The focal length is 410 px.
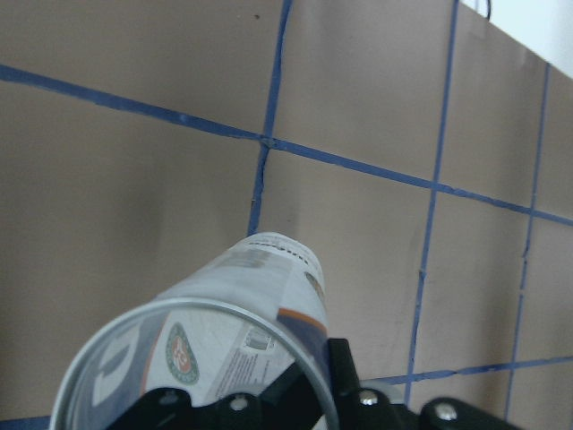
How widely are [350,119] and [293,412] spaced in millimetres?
362

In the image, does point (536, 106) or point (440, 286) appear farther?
point (536, 106)

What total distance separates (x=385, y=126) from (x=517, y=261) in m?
0.334

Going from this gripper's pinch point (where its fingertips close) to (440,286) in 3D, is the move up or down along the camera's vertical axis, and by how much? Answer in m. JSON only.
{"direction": "down", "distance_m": 0.034}

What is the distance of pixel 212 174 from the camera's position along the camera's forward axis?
354 millimetres

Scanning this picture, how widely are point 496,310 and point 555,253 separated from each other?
181 millimetres

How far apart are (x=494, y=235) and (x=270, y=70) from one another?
40.6 centimetres

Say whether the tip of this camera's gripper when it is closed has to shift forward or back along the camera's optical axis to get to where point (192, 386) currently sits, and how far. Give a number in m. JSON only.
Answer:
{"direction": "forward", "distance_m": 0.029}

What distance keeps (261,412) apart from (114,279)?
0.242 meters

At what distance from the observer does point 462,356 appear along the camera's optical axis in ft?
1.853

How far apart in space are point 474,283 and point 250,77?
415 millimetres

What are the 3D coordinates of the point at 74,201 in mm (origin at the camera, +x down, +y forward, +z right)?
(-9, 299, -156)

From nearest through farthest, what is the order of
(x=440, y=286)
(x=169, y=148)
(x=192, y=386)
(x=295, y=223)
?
(x=192, y=386) < (x=169, y=148) < (x=295, y=223) < (x=440, y=286)

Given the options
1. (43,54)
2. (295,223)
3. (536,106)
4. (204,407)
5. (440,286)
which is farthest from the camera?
(536,106)

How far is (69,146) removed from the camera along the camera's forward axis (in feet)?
0.967

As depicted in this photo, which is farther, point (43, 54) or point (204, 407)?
point (43, 54)

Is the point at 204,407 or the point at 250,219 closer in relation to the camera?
the point at 204,407

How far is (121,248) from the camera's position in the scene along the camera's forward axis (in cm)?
31.8

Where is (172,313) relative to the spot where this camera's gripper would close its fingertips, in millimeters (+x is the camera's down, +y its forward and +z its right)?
(-10, 41, -69)

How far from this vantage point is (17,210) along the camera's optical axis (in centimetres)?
28.0

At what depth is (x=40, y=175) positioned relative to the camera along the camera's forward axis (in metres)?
0.286

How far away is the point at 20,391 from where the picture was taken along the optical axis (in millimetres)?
288

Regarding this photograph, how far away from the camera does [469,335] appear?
0.571 meters

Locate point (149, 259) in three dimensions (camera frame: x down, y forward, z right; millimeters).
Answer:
(36, 330, -112)

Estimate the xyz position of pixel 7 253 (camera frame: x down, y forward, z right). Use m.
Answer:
(0.027, 0.279, -0.191)

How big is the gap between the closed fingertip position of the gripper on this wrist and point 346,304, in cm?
29.2

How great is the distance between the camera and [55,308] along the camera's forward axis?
0.297 meters
